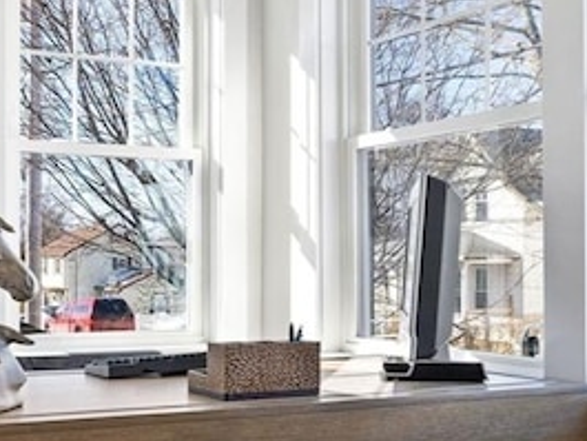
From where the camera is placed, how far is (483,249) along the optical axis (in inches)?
108

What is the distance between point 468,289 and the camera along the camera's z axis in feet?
9.16

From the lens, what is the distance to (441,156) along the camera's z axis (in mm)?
2895

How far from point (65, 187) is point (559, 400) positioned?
1.74 m

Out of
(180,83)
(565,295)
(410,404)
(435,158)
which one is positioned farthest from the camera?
(180,83)

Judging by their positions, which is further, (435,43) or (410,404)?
(435,43)

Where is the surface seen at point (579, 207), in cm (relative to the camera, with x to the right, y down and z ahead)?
(65, -3, 234)

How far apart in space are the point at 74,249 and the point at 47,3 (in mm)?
822

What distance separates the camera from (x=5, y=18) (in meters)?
3.03

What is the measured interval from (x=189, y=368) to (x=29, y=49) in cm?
148

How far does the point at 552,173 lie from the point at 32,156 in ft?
5.37

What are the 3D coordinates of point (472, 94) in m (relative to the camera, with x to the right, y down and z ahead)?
(0.49, -0.35, 2.80)

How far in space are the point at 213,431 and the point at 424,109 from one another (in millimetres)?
1542

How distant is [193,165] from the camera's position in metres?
3.44

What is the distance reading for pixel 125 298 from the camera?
10.7 feet

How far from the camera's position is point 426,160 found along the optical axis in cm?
295

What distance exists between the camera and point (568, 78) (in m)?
2.38

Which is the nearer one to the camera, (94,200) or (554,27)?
(554,27)

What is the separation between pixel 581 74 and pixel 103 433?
1410 millimetres

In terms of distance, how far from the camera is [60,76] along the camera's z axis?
3.20 metres

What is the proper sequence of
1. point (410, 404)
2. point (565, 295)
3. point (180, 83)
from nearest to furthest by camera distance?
point (410, 404) < point (565, 295) < point (180, 83)

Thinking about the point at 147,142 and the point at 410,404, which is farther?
the point at 147,142

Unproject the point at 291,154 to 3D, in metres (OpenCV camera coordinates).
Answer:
(-0.01, -0.22, 3.31)
